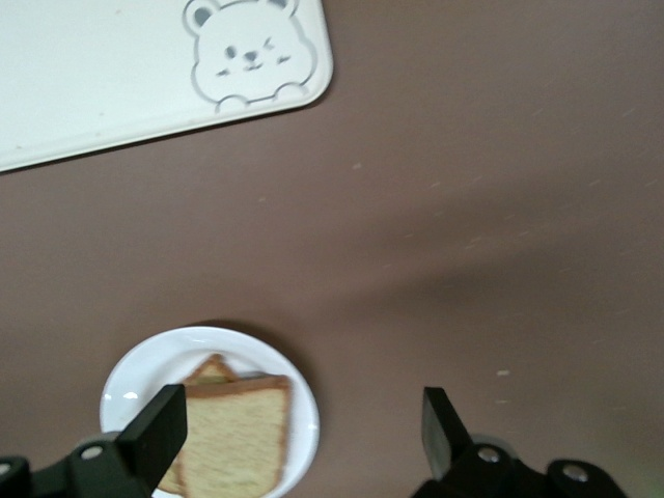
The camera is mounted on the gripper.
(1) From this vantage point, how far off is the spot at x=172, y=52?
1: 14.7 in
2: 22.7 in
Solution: 1
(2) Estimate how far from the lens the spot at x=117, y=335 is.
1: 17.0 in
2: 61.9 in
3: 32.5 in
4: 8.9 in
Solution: 1
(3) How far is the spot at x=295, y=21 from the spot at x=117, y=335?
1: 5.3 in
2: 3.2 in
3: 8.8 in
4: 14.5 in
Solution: 4
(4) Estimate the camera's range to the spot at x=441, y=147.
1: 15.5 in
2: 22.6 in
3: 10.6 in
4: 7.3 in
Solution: 1
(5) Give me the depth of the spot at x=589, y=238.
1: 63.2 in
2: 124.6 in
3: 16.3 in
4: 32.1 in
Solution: 3
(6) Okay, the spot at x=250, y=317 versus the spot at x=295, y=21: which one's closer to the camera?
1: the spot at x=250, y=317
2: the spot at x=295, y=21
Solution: 2
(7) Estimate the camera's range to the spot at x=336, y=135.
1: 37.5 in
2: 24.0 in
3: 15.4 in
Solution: 3
